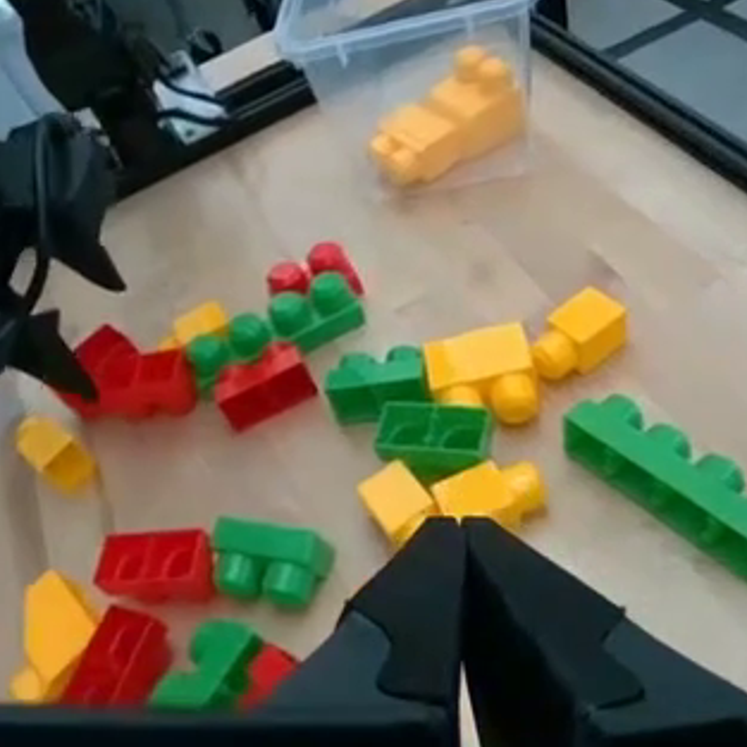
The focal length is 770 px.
Tell me how wide the yellow block at x=581, y=342 is. Don't use digits.
Four centimetres.

gripper aperture needed for the red block at x=156, y=562? Don't use digits.
Four centimetres.

how long the red block at x=156, y=562 is? Don't use digits.
Seven centimetres.

